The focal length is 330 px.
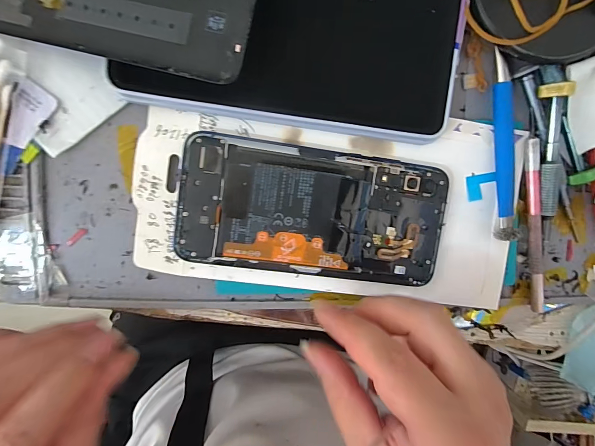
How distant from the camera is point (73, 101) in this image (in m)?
0.18

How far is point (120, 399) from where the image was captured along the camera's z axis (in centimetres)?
43.0

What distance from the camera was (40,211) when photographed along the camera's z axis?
0.637 ft

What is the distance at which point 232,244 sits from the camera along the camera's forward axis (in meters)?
0.19

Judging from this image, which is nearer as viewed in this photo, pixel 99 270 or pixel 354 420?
pixel 354 420

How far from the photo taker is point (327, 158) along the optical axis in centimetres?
19.0

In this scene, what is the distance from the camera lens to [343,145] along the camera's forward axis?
197 millimetres

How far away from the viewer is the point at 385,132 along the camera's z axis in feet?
0.63

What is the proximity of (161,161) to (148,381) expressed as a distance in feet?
1.22

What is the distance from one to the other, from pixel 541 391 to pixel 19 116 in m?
0.47

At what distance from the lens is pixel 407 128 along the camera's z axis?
18.8 cm

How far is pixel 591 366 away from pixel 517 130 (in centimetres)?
19.4

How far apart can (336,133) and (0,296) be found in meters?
0.22

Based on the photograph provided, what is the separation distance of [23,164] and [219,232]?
0.12 m

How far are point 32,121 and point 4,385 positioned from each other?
0.13 metres

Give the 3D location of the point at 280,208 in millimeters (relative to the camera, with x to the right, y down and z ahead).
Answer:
(-9, -9, 191)

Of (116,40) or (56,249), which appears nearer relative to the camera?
(116,40)

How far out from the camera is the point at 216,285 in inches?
8.10

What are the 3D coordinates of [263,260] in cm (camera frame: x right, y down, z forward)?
(-1.9, 2.2, 19.4)

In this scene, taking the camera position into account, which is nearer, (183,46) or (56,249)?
(183,46)

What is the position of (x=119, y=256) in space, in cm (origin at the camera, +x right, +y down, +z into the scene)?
(-10.6, 2.0, 20.2)
